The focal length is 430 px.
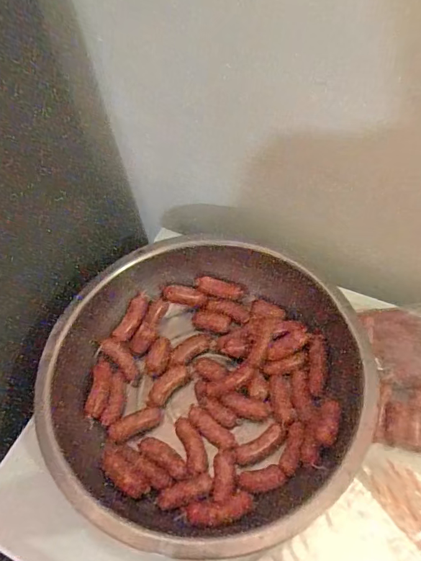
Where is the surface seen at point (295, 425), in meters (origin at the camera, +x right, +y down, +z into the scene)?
(0.126, 0.213, 0.640)

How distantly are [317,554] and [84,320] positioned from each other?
1.542 ft

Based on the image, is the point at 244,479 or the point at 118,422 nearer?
the point at 244,479

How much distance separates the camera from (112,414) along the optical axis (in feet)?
2.222

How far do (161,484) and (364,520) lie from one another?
27.9cm

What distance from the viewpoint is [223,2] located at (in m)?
0.715

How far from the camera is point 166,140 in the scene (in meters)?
0.832

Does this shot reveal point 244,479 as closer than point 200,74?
Yes

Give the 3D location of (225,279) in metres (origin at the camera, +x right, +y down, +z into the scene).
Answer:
(0.026, -0.002, 0.752)

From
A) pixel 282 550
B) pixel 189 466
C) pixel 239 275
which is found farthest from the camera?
pixel 239 275

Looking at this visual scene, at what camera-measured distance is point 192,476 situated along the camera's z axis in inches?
24.58

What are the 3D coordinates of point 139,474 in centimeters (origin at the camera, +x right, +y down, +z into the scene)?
(-10.0, 27.3, 61.3)

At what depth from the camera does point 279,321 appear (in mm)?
709

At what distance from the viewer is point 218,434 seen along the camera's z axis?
0.663 meters

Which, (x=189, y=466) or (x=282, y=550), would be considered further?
(x=189, y=466)

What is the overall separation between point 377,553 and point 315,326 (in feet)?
1.023

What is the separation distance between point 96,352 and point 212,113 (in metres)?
0.482

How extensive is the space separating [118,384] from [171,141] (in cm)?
46.1

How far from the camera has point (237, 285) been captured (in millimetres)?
751

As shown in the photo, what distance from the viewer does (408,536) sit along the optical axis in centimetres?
57.1

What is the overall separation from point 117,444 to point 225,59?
0.665 metres

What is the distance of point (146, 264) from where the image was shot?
2.410 ft

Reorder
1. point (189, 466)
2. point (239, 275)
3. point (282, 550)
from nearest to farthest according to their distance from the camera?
1. point (282, 550)
2. point (189, 466)
3. point (239, 275)
